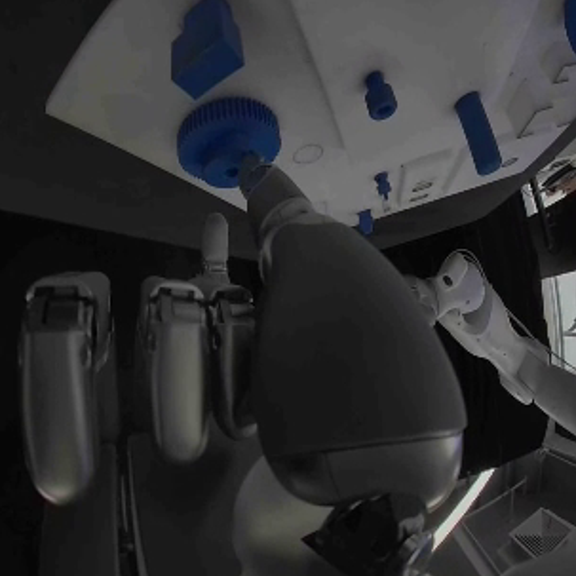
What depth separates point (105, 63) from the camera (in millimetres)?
68

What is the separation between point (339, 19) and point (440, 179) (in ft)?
0.820

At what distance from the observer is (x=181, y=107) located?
0.344 ft

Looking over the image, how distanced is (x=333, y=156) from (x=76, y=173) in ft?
0.626

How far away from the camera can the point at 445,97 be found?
0.368 ft

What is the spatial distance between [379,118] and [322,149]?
0.249 feet

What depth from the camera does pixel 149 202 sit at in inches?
7.65

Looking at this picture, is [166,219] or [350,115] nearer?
[350,115]

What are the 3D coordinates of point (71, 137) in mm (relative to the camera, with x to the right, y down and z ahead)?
(-122, -66, 99)

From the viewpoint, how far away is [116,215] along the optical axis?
0.200 m

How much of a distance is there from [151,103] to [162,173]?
0.071 metres

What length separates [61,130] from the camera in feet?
0.299

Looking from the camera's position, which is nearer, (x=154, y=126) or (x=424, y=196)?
(x=154, y=126)

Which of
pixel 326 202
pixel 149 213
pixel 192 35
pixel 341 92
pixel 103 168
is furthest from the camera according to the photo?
pixel 326 202

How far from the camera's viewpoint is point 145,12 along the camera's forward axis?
5.7cm

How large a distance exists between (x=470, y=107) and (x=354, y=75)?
0.078 metres

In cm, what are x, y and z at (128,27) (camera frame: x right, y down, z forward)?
(-5.6, -7.4, 5.9)

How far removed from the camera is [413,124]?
13.4 cm

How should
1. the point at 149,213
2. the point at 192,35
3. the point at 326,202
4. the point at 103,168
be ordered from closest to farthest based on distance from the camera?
the point at 192,35 < the point at 103,168 < the point at 149,213 < the point at 326,202

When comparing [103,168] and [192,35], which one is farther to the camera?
[103,168]

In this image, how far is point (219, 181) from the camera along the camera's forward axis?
0.138m

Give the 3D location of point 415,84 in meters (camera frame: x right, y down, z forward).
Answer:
(0.066, -0.078, 0.102)

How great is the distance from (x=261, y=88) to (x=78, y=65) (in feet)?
0.277
